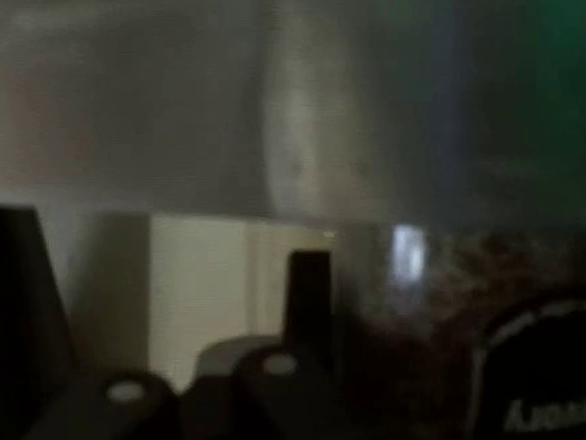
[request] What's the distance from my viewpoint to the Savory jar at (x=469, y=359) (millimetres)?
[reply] Its depth is about 140 millimetres.
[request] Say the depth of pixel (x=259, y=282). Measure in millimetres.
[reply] That's 189 millimetres.
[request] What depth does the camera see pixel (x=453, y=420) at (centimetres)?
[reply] About 14.3 centimetres.
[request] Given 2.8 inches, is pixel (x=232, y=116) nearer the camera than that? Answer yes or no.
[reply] no
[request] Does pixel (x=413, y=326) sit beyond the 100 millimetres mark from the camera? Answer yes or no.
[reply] yes
